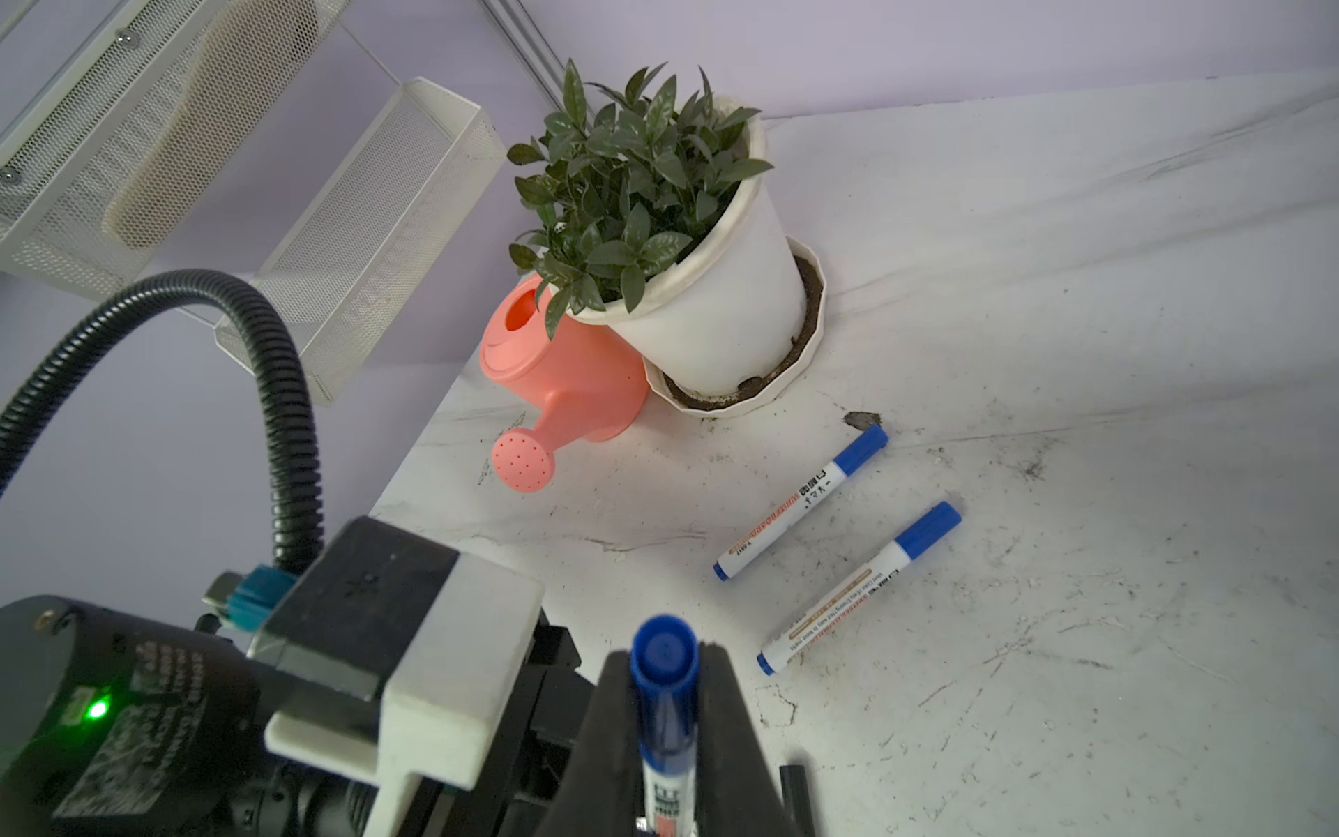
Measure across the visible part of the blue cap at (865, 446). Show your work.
Actual span ≈ 3.4 cm
Endpoints: (839, 468), (884, 431)
Span in pixels = √((884 − 839)² + (468 − 431)²) = 58 px
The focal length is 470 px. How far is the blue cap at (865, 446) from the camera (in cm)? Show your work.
Distance = focal length × actual span ÷ span in pixels = 470 × 3.4 ÷ 58 = 27.6 cm
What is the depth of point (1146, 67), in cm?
29.9
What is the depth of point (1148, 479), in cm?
22.6
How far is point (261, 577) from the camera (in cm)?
9.9
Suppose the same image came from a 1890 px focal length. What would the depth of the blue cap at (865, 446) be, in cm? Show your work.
Distance = focal length × actual span ÷ span in pixels = 1890 × 3.4 ÷ 58 = 110.8 cm
